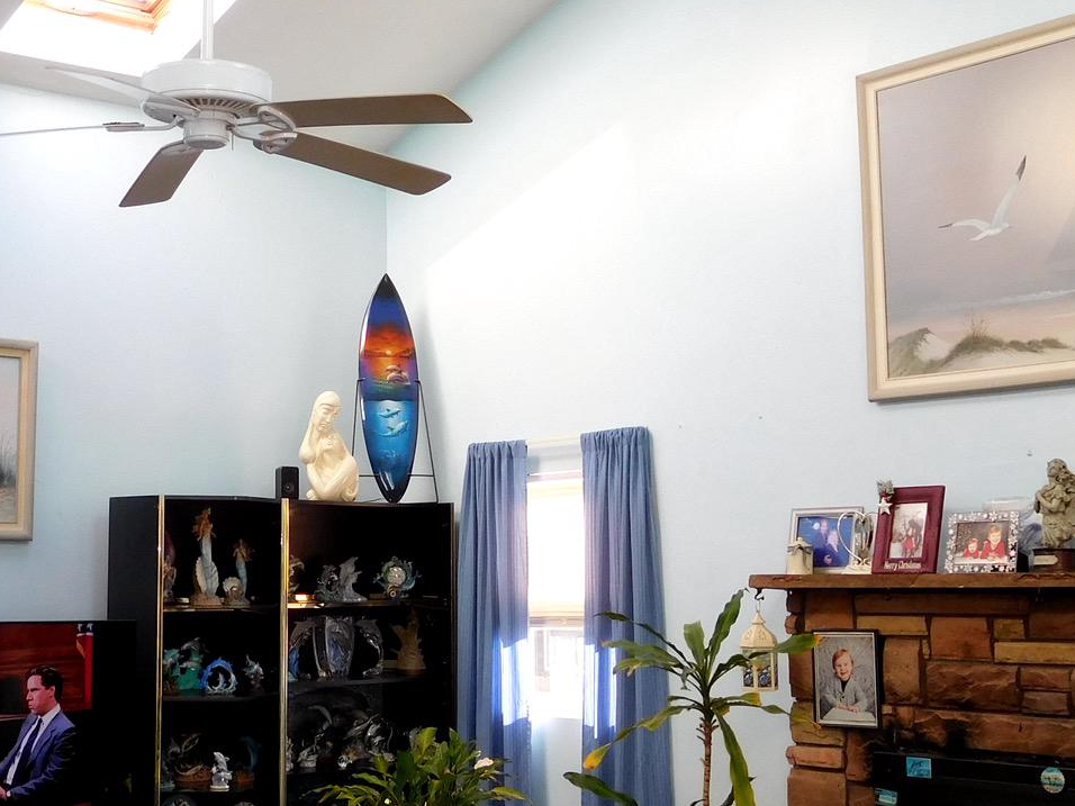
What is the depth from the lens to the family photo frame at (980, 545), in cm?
473.1
